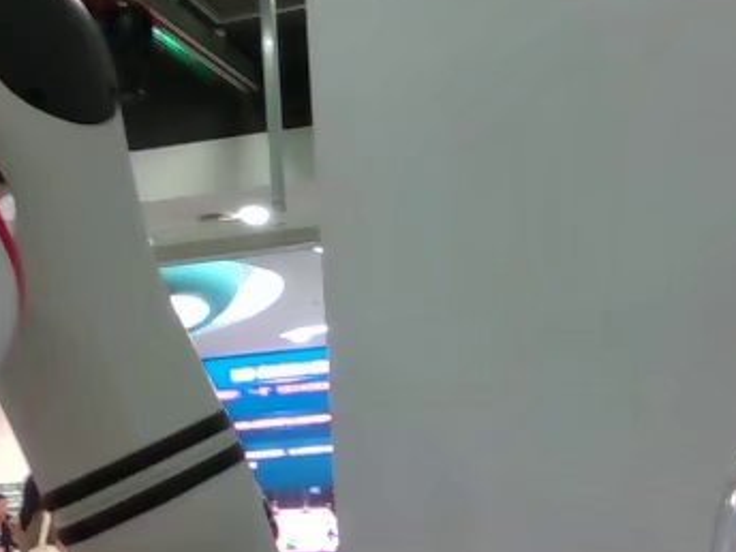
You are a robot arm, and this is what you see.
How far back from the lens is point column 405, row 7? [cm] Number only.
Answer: 81.1
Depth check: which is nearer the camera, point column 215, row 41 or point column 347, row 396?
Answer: point column 347, row 396
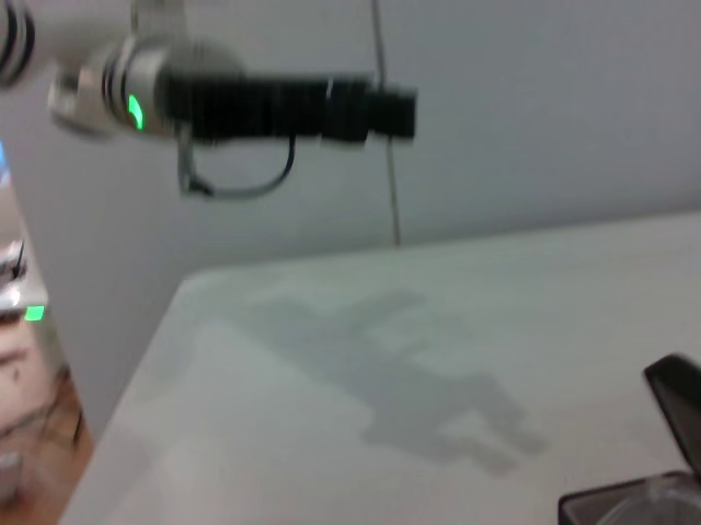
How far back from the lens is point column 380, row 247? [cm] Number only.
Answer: 71.1
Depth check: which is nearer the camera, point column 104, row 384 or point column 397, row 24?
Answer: point column 397, row 24
